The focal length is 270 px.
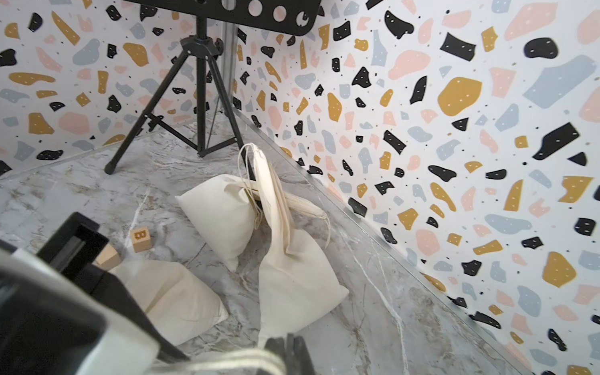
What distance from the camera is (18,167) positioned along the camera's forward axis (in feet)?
1.846

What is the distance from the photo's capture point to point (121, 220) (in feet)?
1.671

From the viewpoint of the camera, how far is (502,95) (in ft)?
1.436

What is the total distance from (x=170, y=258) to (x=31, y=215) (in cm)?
26.3

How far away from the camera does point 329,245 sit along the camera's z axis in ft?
1.980

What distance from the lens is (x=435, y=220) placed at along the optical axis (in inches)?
22.73

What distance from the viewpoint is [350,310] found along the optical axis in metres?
0.516

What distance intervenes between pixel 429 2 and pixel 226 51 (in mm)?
527

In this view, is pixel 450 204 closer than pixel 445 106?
No

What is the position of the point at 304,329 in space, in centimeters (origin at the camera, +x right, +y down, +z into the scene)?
(0.6, 23.5, 46.8)

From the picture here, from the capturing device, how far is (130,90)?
657mm

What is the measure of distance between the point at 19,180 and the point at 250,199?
468mm

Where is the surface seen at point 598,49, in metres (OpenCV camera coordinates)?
(0.371, -0.159, 0.361)

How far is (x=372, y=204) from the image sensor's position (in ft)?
2.188

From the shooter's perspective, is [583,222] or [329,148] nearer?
[583,222]

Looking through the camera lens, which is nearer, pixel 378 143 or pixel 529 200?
pixel 529 200

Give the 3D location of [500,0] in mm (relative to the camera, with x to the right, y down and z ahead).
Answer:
(281, -245, 404)

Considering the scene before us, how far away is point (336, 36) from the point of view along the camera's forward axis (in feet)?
1.892

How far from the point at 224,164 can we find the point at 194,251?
246 mm

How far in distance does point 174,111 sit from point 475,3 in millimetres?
727

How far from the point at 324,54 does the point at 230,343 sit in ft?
1.859
